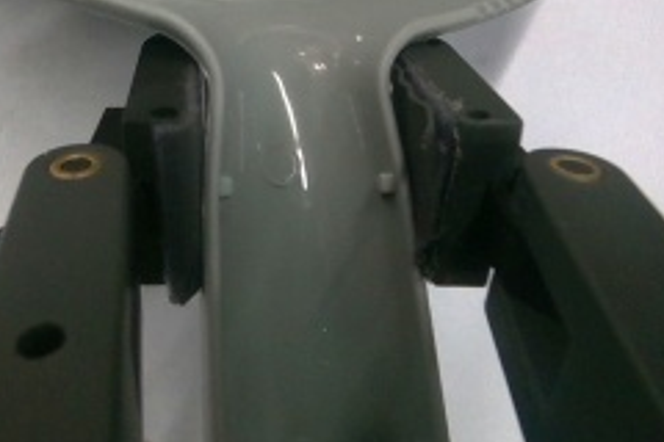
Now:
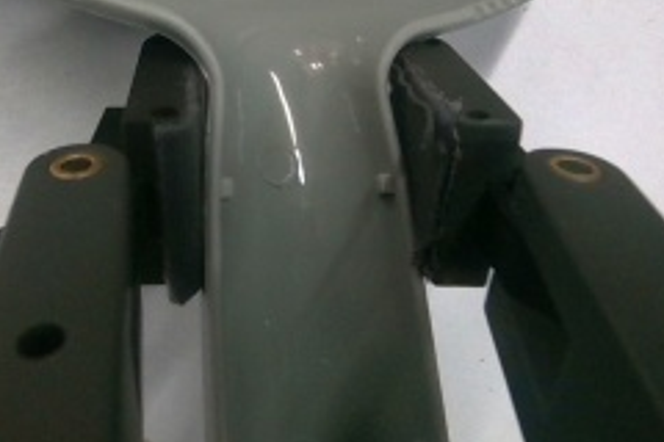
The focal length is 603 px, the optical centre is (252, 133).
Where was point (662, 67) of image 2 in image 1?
[655, 60]
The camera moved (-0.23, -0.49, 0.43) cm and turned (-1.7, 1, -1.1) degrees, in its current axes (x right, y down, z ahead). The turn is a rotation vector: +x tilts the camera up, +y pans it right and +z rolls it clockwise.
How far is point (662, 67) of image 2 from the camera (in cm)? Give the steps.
Match in image 1: (655, 60)
Lens distortion: small
Without the rotation = (655, 60) rotated by (1.7, -1, 1.1) degrees = (643, 50)
Disparity in x = 643 - 662 = -19 px
Pixels from centre = 643 - 252 = 391 px
Depth = (focal length * move right - pixels from centre * move ahead) / disparity = (603 * (-0.23) - 391 * 0.43) / (-19) = (-138.69 - 168.13) / (-19) = -306.82 / (-19) = 16.1 cm
